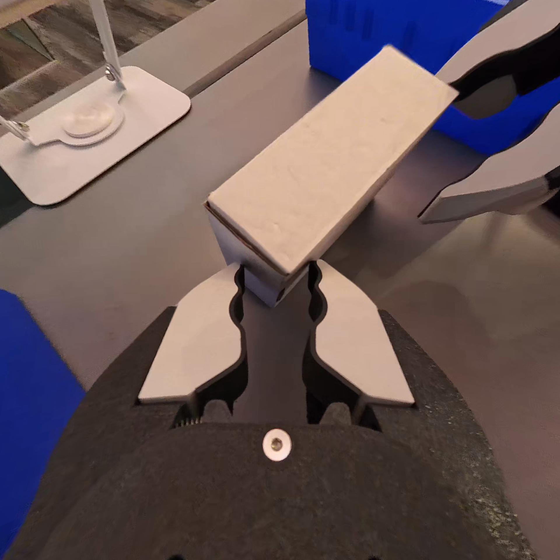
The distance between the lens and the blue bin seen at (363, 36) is 25.0 cm.
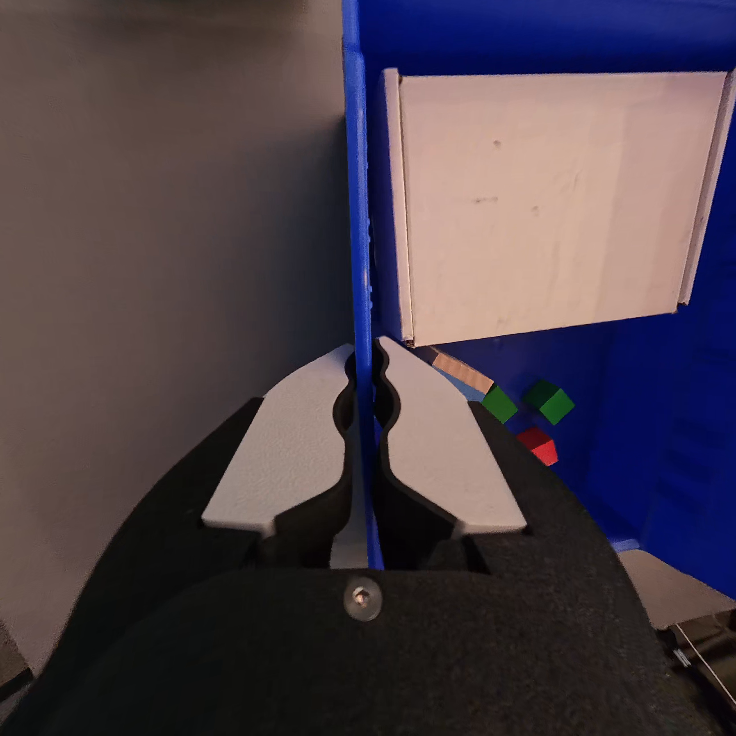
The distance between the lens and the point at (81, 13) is 14.0 cm.
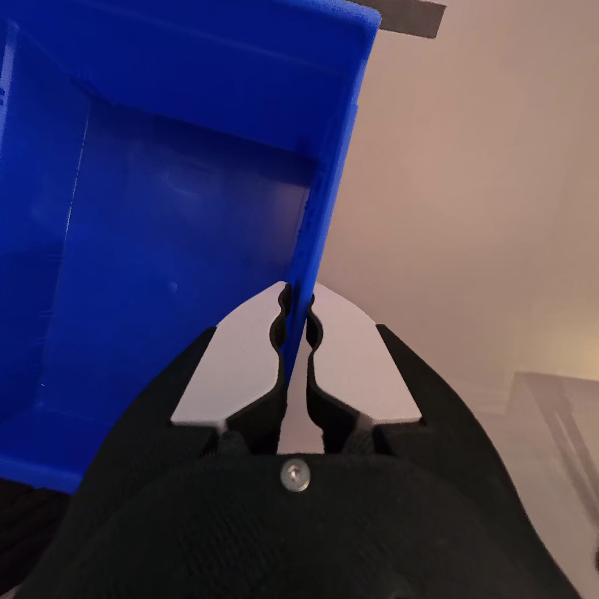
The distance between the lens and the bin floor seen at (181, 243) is 20.3 cm.
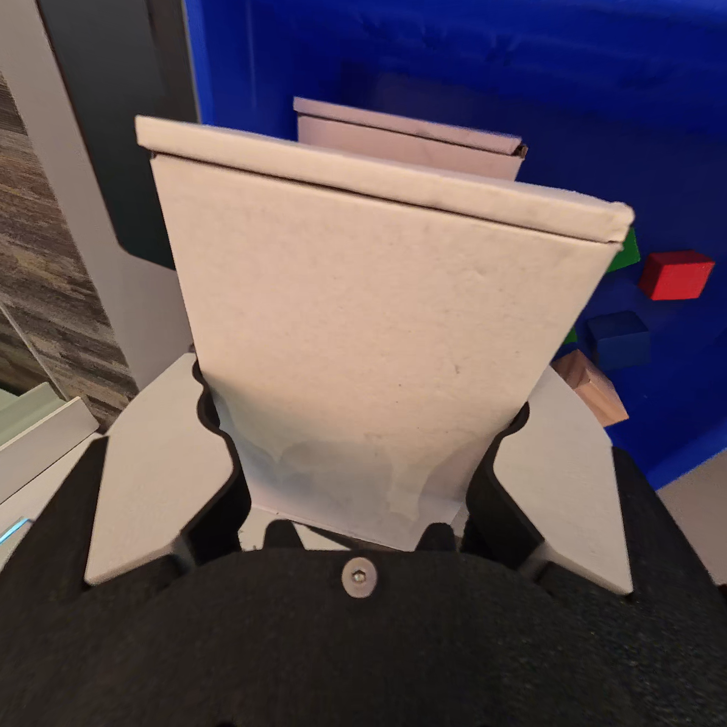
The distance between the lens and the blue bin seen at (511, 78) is 13.0 cm.
